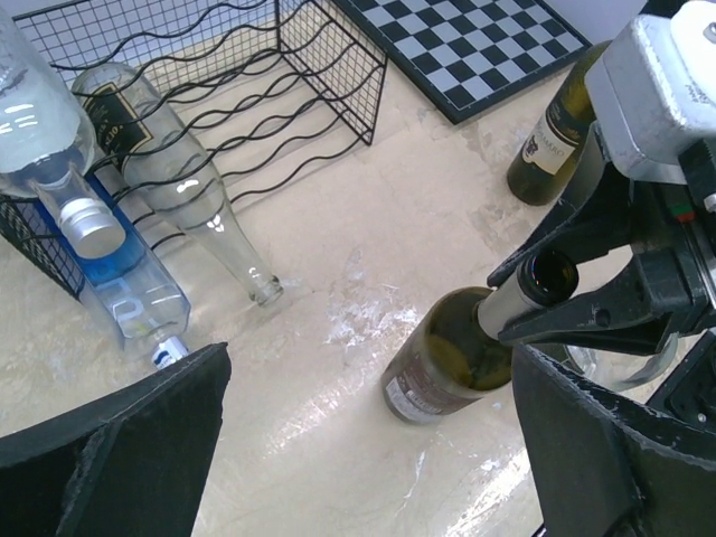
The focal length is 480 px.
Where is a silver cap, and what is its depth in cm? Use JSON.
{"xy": [90, 226], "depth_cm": 32.2}
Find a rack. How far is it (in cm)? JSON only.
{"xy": [235, 60], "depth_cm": 62.8}
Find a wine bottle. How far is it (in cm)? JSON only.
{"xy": [452, 363], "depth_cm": 31.3}
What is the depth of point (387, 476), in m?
0.452
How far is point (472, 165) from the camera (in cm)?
63.8
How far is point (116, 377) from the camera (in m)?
0.442
